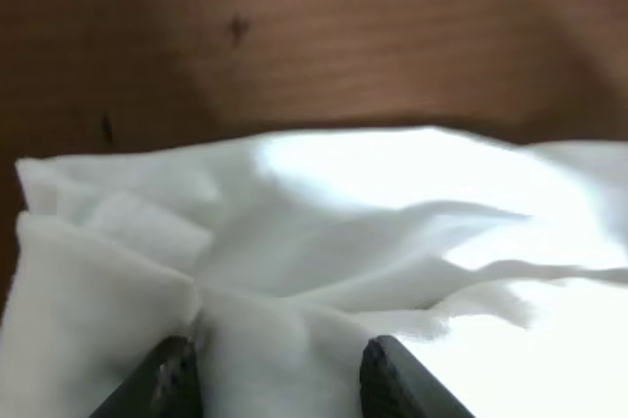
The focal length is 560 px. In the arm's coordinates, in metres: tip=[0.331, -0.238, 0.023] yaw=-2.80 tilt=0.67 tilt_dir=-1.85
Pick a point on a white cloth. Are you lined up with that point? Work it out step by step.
White cloth: at (289, 245)
Spot straight below the gripper: (252, 349)
Error right in the picture ≈ 0.013 m
Error up in the picture ≈ 0.019 m
Picture right, in the arm's axes = (cos(yaw), sin(yaw)) = (cos(-2.80), sin(-2.80)) = (-0.942, -0.335)
Picture up, in the arm's axes = (-sin(yaw), cos(yaw)) = (0.335, -0.942)
Move = error right × picture right + error up × picture up = 0.013 × (-0.942, -0.335) + 0.019 × (0.335, -0.942) = (-0.006, -0.022) m
New position = tip + move = (0.331, -0.238) + (-0.006, -0.022) = (0.325, -0.260) m
Distance to move = √((-0.006)² + (-0.022)²) = 0.023 m
Lined up (within 0.02 m)? 0.023 ≥ 0.02, so no
